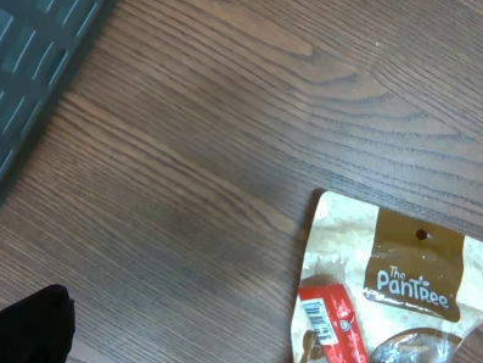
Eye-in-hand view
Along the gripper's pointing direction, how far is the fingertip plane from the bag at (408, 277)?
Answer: I'd say 15.2 cm.
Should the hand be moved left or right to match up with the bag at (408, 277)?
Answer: The answer is right.
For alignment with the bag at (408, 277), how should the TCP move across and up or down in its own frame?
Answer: Shift 9.7 cm to the right and 12.5 cm down.
